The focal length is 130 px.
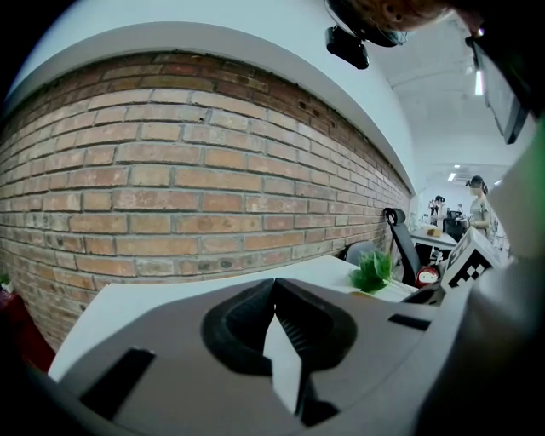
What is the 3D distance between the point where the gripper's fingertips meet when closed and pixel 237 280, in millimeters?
278

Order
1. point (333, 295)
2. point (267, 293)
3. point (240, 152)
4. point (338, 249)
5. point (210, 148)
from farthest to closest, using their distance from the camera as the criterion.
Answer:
point (338, 249)
point (240, 152)
point (210, 148)
point (267, 293)
point (333, 295)

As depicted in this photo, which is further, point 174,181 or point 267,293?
point 174,181

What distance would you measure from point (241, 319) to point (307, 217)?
17.21 inches

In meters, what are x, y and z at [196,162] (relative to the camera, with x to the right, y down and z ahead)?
(-0.192, -0.139, 0.279)

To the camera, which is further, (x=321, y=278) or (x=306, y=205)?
(x=306, y=205)

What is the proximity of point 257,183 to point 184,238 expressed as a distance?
248 millimetres

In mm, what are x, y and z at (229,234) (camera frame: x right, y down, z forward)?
(-119, 47, 341)

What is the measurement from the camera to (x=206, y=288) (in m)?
0.28

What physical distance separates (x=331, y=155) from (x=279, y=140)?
26.8 centimetres

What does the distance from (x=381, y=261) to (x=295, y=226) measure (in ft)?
0.96

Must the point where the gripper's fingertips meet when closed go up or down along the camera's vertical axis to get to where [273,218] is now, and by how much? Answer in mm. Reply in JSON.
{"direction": "up", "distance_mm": 51}

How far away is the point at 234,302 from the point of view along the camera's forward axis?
0.222 ft

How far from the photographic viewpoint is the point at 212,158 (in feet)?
0.97

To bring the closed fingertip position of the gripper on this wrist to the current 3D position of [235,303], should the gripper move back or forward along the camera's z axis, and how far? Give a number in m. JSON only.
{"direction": "back", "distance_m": 0.043}

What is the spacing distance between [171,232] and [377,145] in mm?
1150

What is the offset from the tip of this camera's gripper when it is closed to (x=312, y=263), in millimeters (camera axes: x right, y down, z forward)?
(145, 123, 356)

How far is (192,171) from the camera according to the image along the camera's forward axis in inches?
10.93

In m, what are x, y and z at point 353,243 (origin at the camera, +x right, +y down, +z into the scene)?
(0.427, 0.140, 0.608)

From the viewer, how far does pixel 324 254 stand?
1.791 feet

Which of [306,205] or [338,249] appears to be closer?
[306,205]

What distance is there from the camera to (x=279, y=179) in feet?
1.30

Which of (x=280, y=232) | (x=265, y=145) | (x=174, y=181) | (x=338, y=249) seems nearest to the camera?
(x=174, y=181)

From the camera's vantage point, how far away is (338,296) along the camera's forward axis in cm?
7.2

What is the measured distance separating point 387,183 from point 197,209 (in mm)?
1424

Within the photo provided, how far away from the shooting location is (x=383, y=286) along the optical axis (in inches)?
10.40

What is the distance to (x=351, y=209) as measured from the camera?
2.028 feet
